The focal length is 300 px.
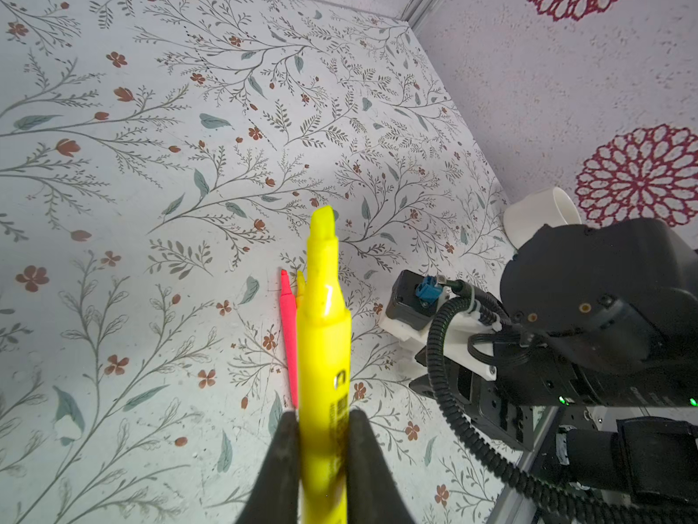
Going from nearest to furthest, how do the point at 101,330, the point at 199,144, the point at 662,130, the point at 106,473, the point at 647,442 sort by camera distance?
1. the point at 106,473
2. the point at 101,330
3. the point at 199,144
4. the point at 647,442
5. the point at 662,130

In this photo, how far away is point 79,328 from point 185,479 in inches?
4.89

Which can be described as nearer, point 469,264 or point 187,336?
point 187,336

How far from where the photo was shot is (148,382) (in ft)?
0.68

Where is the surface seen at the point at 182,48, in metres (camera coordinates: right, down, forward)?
(-0.188, -0.225, 0.317)

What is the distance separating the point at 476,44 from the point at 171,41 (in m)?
0.60

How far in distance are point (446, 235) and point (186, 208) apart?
0.37 m

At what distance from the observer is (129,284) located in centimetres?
21.9

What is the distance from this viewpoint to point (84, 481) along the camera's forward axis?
173 millimetres

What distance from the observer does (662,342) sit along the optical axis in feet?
0.50

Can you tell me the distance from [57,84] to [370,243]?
33.4cm

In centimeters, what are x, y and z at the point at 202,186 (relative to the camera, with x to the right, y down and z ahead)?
(-14.4, -6.9, 27.8)

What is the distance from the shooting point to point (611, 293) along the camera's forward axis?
13.5 cm

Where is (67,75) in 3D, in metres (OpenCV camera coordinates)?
(-0.250, -0.156, 0.242)

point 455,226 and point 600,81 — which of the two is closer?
point 455,226

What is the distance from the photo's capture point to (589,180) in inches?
23.18

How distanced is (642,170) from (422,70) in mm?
419

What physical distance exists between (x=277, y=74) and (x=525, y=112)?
511mm

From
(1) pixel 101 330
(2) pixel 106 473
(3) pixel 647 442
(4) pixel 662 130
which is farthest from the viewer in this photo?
(4) pixel 662 130

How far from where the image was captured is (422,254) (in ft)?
1.39

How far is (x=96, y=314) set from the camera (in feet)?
0.66

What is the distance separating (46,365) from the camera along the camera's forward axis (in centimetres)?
17.9

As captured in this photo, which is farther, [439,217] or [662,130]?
[662,130]
